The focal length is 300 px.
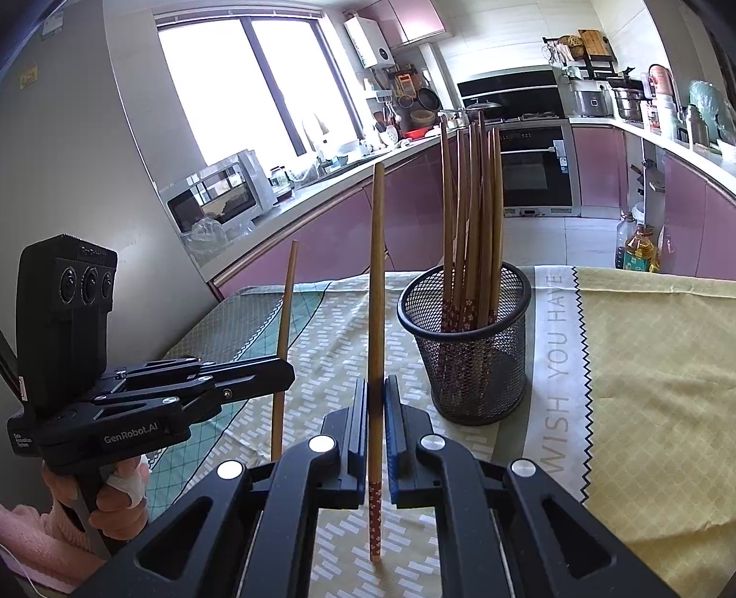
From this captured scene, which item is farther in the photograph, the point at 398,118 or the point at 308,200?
the point at 398,118

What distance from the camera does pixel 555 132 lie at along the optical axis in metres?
1.510

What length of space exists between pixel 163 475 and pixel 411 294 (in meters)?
0.350

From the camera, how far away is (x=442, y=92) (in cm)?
214.9

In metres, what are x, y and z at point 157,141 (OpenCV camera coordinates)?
(-0.920, -0.707, 0.900)

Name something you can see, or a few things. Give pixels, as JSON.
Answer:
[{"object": "mesh cup", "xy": [467, 367]}]

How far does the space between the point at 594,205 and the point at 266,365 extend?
2427mm

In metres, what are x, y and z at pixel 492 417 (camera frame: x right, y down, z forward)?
(0.092, 0.087, 0.191)

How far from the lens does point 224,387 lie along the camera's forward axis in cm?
12.8

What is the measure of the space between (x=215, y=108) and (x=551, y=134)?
2133mm

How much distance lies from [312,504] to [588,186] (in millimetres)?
2417

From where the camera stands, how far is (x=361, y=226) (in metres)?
1.142

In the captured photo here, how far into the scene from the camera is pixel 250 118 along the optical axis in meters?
1.376

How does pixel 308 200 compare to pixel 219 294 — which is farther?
pixel 308 200

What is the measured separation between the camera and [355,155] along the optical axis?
1.841m

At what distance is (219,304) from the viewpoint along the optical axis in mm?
557

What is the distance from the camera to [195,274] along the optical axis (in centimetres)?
56.1

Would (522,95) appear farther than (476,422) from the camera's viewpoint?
Yes
